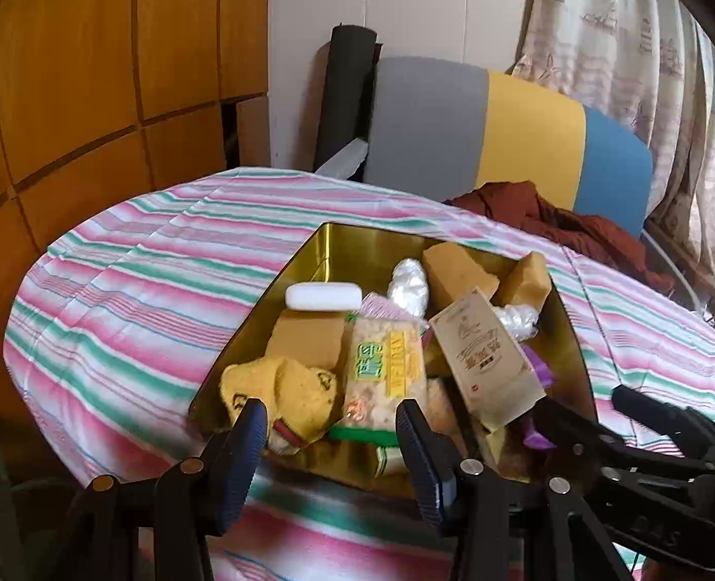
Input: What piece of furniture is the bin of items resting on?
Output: Table
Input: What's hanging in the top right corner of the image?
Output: It's a light-coloured patterned curtain.
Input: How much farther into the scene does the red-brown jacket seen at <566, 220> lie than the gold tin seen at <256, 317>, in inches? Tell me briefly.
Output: It's 14.8 inches deeper.
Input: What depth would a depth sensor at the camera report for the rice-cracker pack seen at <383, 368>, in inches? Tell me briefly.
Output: 7.2 inches, roughly.
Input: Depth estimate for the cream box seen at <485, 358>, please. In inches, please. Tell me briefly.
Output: I'd estimate 7.7 inches.
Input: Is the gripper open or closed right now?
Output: Open, fingers apart
